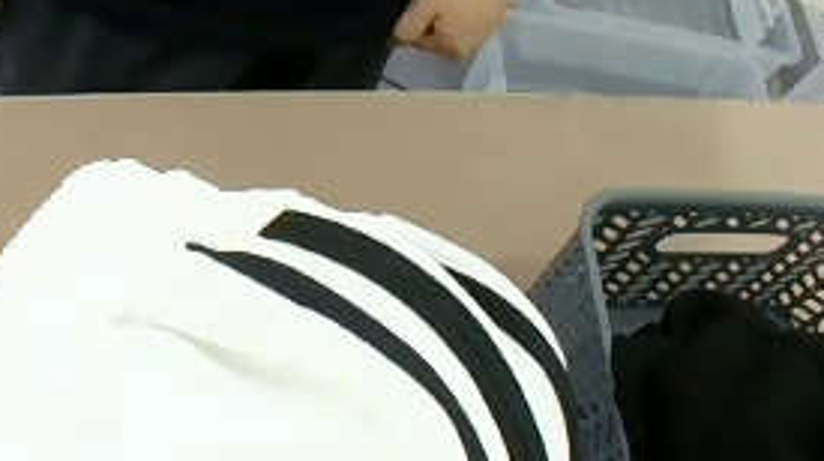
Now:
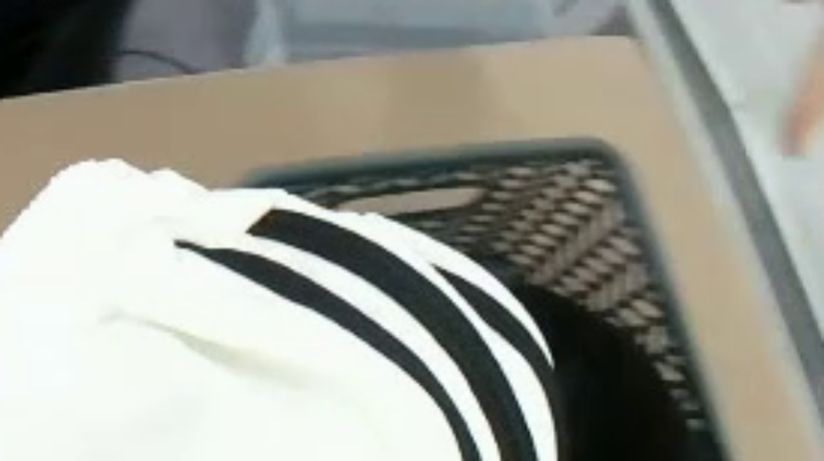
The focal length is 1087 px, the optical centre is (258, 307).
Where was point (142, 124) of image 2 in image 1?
[457, 134]
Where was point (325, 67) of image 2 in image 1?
[627, 103]
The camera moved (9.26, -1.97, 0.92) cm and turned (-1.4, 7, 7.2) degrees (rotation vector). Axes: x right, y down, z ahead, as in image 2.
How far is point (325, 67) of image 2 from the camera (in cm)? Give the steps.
In image 1: (627, 103)
Lens distortion: too large to triangulate
Depth ≈ 66.7 cm
